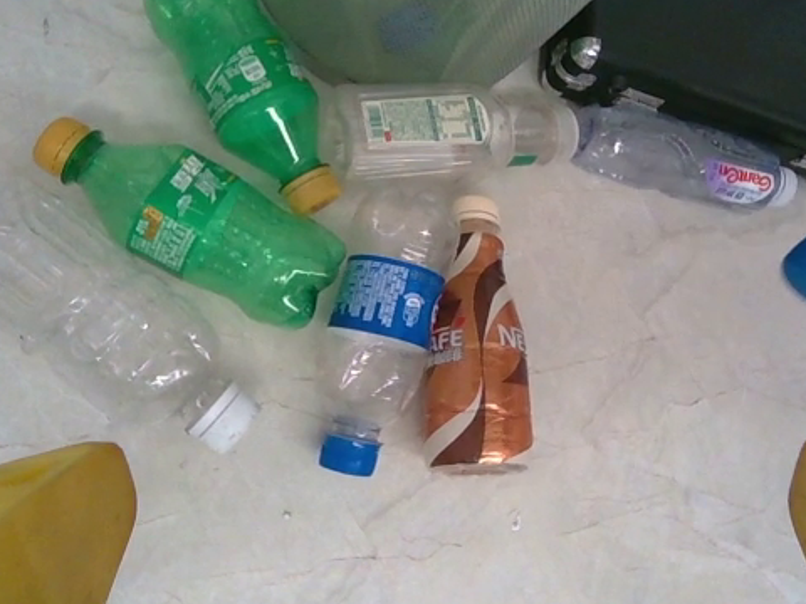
Find any loose bottles and give the pixel.
=> (474, 353)
